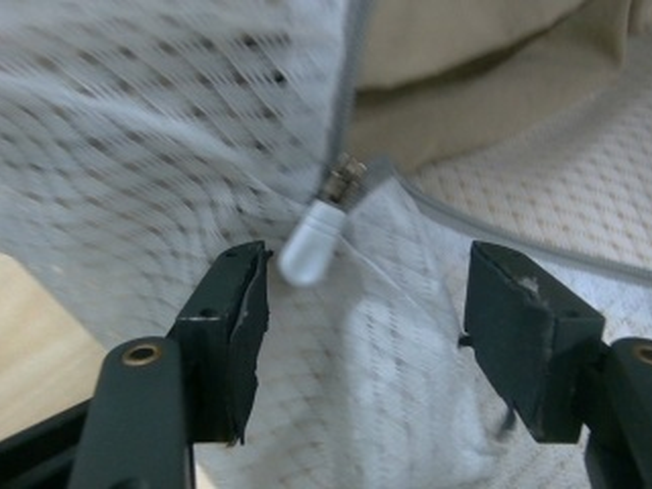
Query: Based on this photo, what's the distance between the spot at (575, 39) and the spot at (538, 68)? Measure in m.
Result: 0.021 m
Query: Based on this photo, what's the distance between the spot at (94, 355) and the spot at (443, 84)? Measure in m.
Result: 0.157 m
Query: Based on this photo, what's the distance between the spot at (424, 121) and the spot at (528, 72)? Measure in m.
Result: 0.049 m
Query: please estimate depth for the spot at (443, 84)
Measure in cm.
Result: 17.1 cm
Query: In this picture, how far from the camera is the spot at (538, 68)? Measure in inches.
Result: 6.9 in
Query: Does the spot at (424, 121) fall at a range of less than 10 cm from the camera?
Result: no
